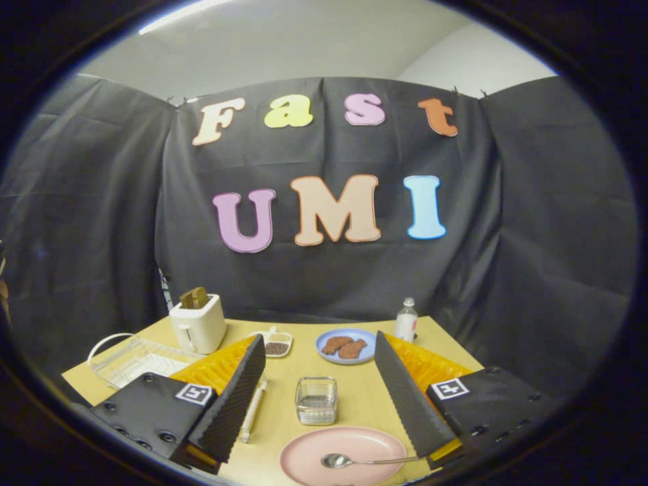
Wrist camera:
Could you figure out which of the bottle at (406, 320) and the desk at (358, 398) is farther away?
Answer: bottle
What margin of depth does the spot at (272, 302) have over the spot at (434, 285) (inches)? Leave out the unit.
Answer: 6.1
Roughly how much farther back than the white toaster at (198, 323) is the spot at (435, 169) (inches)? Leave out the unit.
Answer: 12.1
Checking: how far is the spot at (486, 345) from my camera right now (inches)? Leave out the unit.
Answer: 27.8
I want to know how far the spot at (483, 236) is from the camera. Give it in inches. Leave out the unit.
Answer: 30.0
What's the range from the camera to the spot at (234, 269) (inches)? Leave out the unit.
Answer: 37.5
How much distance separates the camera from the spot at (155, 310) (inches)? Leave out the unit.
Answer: 33.0
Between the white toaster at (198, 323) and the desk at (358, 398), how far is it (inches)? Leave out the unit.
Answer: 18.9
